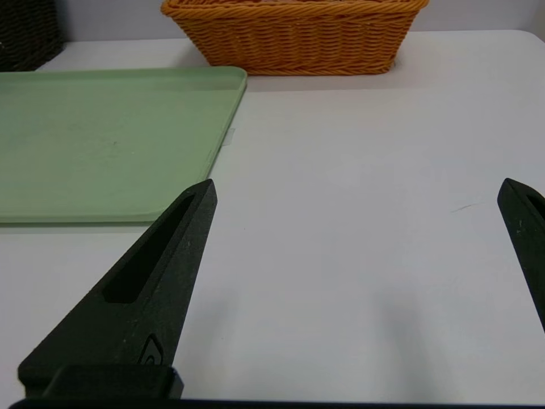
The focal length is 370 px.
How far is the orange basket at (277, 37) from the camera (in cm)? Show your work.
Physical size ≈ 24.5 cm
Edge pixels: (189, 37), (403, 37)
Size in pixels = 403 - 189 = 214 px
Depth = focal length · physical size / size in pixels = 370 · 24.5 / 214 = 42.4 cm
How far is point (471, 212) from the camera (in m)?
0.268
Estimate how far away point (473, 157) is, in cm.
31.8
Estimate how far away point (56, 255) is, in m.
0.250
